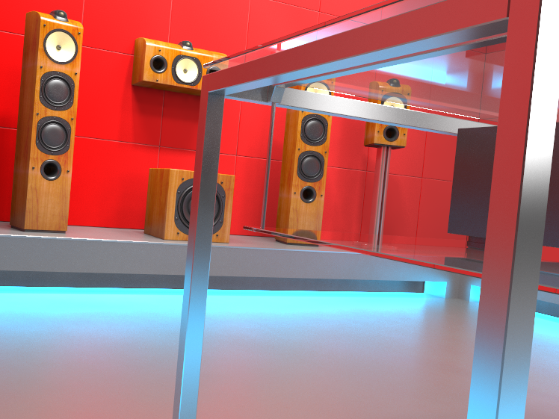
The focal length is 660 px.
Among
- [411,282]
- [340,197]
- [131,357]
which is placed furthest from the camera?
[340,197]

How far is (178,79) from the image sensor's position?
12.2ft

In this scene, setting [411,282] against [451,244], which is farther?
[411,282]

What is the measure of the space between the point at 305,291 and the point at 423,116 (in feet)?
9.08

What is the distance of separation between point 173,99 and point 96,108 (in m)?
0.46

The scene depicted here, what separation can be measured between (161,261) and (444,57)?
8.48ft

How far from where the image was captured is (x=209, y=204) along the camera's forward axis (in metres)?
0.87

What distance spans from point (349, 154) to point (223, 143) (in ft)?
3.10

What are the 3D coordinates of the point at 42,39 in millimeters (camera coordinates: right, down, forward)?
(-1085, -778, 3042)

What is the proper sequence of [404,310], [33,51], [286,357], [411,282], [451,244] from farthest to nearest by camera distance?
[411,282] → [404,310] → [33,51] → [286,357] → [451,244]

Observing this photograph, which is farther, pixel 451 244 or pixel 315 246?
pixel 315 246

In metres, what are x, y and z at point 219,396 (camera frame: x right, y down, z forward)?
(-0.15, 0.48, 1.69)

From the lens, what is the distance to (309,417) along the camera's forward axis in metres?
1.59

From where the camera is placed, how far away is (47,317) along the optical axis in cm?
242

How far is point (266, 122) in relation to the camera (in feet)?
13.9

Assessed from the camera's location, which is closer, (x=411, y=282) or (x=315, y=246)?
(x=315, y=246)

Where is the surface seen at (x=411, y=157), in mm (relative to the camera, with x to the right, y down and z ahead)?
(955, -378, 4814)

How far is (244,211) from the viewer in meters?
4.20

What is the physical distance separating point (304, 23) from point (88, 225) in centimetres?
189

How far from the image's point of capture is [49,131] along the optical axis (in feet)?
10.1

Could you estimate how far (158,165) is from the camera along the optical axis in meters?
3.92

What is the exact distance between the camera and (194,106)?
4.01 metres

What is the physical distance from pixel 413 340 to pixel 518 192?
232 centimetres
